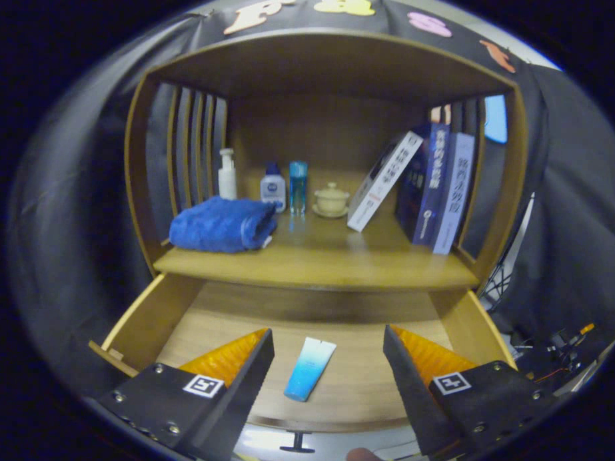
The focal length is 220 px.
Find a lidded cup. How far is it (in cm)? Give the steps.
Position in the image: (331, 200)
Edge pixels: (314, 197), (346, 203)
Apparent size = √((346 - 314)² + (203 - 197)²) = 33 px
Physical size ≈ 7.1 cm
Depth = focal length · physical size / apparent size = 220 · 7.1 / 33 = 47.3 cm
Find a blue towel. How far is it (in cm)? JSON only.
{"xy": [222, 225], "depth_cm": 29.2}
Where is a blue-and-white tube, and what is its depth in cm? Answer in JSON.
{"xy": [309, 368], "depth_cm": 24.3}
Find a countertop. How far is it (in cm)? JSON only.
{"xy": [327, 263], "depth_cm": 32.0}
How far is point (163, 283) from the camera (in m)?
0.259
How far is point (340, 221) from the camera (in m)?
0.486
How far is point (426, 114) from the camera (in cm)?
42.3
